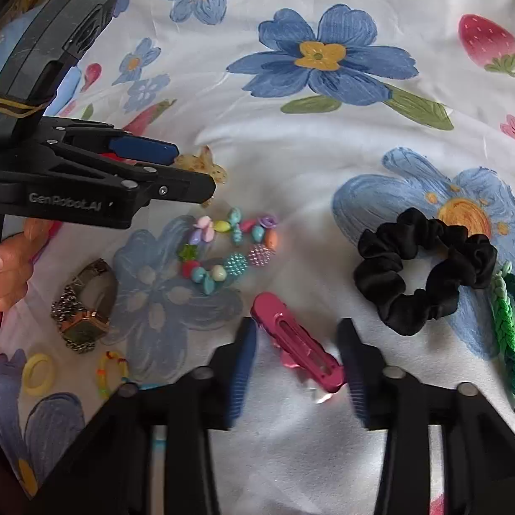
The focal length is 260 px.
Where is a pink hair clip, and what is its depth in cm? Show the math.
Pixel: (298, 343)
Edges: (280, 359), (309, 332)
Size in pixels = √((309 - 280)² + (359 - 332)²) = 40 px
Real size ≈ 1.9 cm
Distance from the camera = focal length · real size / size in pixels = 260 · 1.9 / 40 = 12.3 cm
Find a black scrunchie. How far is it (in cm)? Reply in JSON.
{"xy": [424, 267], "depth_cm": 12.2}
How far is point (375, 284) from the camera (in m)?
0.113
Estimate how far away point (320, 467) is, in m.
0.086
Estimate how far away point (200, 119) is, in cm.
23.9
